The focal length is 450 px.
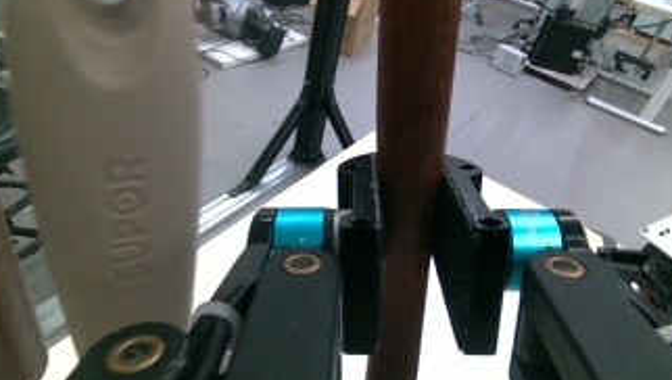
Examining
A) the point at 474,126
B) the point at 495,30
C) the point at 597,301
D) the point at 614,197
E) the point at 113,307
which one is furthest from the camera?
the point at 495,30

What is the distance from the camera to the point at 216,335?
0.06 m

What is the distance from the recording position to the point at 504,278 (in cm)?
7.7

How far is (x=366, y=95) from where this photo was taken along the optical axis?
238.3 cm

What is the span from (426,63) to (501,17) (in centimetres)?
454.0

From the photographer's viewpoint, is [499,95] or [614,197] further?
[499,95]

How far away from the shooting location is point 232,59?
7.649 ft

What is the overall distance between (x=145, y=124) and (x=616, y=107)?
3455mm

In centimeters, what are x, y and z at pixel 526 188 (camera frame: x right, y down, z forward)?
(84.5, -0.5, 195.4)

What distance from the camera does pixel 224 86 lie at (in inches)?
84.97

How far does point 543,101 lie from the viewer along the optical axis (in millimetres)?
2755

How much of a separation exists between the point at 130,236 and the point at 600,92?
3.60 meters

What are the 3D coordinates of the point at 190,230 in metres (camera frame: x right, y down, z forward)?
(-0.026, 0.007, 0.085)

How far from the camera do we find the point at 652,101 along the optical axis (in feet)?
8.81

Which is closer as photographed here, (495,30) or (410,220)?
(410,220)

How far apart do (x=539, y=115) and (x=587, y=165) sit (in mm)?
482

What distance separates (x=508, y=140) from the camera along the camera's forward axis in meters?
2.26

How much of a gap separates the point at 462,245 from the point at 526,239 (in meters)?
0.01

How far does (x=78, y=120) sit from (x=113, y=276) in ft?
0.10

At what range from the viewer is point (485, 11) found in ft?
13.47

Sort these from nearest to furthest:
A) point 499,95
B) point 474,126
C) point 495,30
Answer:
point 474,126
point 499,95
point 495,30

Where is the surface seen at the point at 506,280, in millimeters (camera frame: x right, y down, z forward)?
(30, 16, 78)

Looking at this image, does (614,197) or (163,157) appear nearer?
(163,157)
